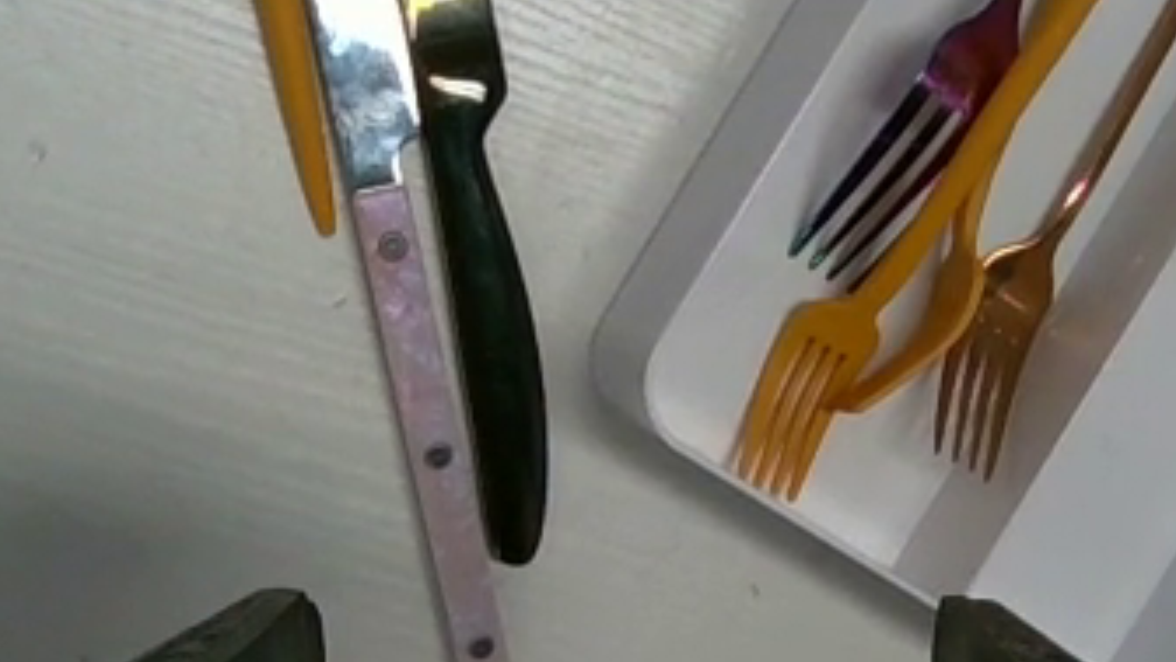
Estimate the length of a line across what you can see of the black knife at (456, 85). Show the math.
True size: about 1.9 cm
Endpoints: (417, 93), (507, 76)
Size in pixels = sqrt((507 - 417)^2 + (93 - 76)^2) = 92 px
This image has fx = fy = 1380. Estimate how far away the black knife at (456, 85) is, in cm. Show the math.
Distance from the camera = focal length * true size / size in pixels = 1380 * 1.9 / 92 = 28.5 cm
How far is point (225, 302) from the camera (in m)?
0.281
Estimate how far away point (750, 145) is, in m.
0.293
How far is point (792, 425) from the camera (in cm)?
32.9
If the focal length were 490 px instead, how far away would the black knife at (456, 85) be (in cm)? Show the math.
Distance from the camera = focal length * true size / size in pixels = 490 * 1.9 / 92 = 10.1 cm
